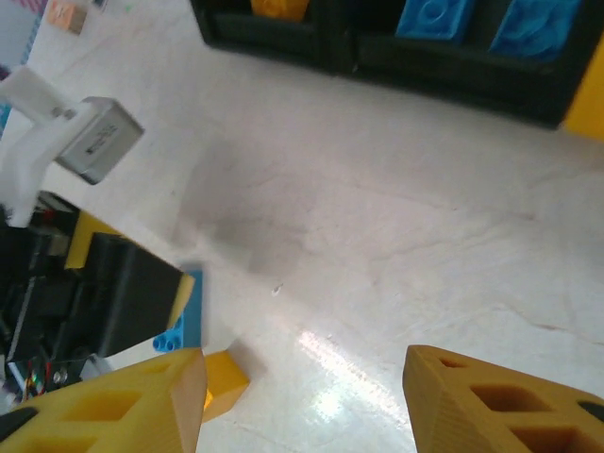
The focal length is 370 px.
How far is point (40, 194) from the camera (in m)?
0.22
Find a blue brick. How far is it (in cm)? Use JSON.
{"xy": [427, 19], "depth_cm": 19.9}
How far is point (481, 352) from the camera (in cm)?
19.1
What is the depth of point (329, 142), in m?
0.25
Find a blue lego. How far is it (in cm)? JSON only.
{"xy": [185, 334], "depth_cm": 28.0}
